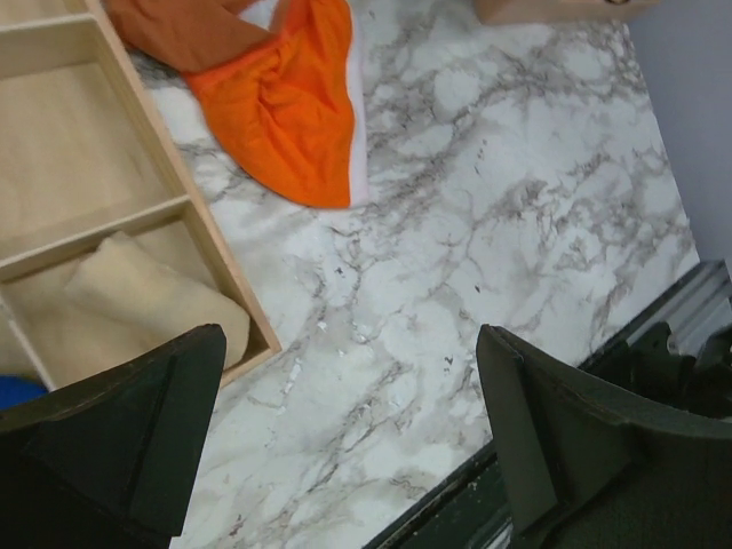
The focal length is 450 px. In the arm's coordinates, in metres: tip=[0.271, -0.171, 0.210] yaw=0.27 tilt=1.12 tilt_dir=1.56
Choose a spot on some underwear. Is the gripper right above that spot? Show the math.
Underwear: at (278, 92)
Going straight down, the gripper lands at: (240, 346)
Error right in the picture ≈ 0.026 m
Error up in the picture ≈ 0.191 m
Picture right, in the arm's axes = (cos(yaw), sin(yaw)) = (cos(0.27), sin(0.27)) = (0.964, 0.267)
Picture up, in the arm's axes = (-sin(yaw), cos(yaw)) = (-0.267, 0.964)
Move = error right × picture right + error up × picture up = 0.026 × (0.964, 0.267) + 0.191 × (-0.267, 0.964) = (-0.026, 0.191) m
New position = tip + move = (0.271, -0.171) + (-0.026, 0.191) = (0.245, 0.020) m
Distance to move = √((-0.026)² + 0.191²) = 0.193 m
Lined up (within 0.02 m)? 0.193 ≥ 0.02, so no
